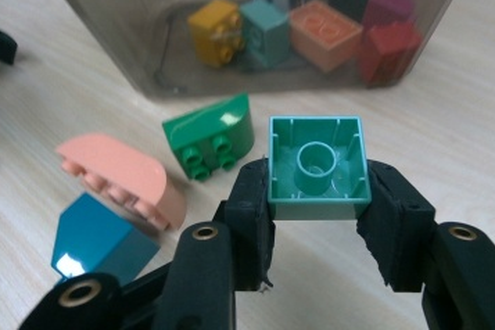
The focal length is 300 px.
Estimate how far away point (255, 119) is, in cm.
19.7
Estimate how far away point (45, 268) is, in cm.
14.8
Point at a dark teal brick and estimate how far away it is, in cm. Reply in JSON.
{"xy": [93, 240], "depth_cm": 12.3}
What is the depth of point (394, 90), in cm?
21.1
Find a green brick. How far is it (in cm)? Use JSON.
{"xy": [210, 139], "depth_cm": 15.4}
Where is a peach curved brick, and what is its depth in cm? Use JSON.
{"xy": [121, 175], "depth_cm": 13.9}
